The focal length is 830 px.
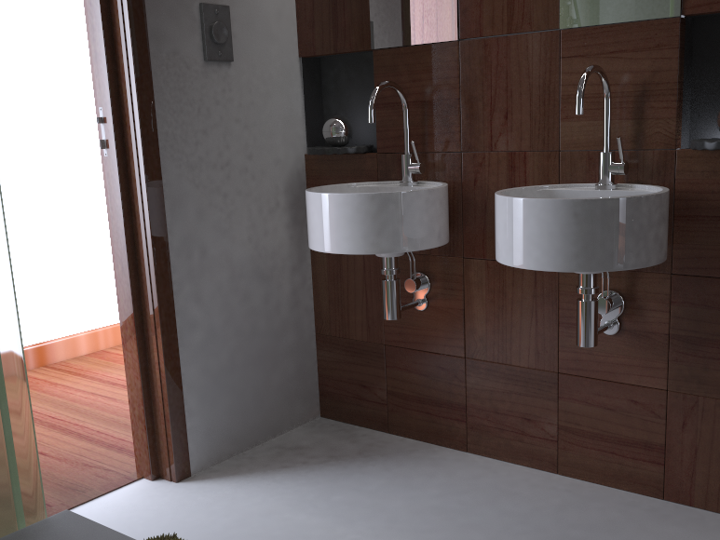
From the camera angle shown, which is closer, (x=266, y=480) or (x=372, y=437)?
(x=266, y=480)

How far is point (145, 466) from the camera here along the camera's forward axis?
2543mm

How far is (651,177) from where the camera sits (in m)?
2.11

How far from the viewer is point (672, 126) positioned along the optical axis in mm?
2061

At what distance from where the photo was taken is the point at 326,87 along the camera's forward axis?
114 inches

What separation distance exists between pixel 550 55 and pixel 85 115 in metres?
2.51

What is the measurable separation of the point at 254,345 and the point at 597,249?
1.29 metres

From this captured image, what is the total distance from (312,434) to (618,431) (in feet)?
3.50

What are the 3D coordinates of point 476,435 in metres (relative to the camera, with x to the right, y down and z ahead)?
(0.37, 0.52, 2.59)

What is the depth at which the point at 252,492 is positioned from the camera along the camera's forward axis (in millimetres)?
2422

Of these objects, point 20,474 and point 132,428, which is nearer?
point 20,474

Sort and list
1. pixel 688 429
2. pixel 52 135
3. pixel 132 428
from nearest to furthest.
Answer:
pixel 688 429, pixel 132 428, pixel 52 135

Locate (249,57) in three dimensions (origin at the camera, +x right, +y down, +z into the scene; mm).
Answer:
(-346, -665, 2624)

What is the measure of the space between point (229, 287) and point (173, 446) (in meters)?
0.52

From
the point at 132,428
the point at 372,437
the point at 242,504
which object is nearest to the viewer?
the point at 242,504

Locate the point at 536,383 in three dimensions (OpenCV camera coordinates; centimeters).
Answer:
(52, 34, 243)

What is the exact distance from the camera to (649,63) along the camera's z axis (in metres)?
2.07

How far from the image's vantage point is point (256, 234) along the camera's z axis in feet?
8.87

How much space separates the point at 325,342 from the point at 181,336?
614 mm

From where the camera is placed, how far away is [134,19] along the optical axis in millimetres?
2289

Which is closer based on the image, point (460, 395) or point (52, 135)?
point (460, 395)

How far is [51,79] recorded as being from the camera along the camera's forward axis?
3.83m

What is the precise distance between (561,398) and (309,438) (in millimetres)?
897
